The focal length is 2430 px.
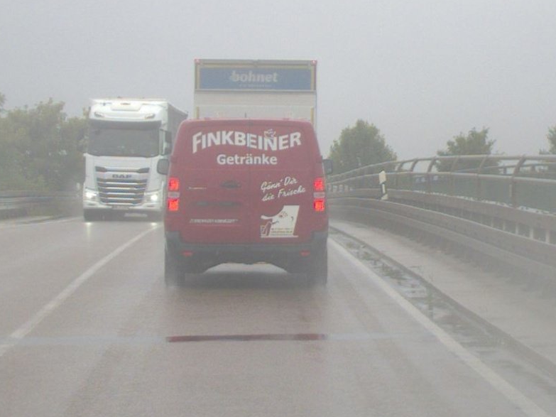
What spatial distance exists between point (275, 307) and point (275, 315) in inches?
3.8

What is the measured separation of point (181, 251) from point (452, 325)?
5911 millimetres

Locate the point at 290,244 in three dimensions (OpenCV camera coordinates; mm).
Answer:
(138, 381, 26355)

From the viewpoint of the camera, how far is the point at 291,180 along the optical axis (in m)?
26.3

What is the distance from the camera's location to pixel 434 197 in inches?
1666

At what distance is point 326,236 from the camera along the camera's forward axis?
26451mm

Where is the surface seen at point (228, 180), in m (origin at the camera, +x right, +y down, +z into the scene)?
(-0.54, -0.31, 26.38)

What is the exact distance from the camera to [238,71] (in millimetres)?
49663

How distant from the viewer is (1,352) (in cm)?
1833

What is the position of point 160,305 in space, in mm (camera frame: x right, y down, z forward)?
(-1144, 938, 23811)

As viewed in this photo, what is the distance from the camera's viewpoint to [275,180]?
26338mm

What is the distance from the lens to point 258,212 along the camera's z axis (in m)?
26.2

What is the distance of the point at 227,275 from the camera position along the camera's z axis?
26391mm

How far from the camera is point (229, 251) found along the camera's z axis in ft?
86.6

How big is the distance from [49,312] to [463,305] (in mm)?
4574
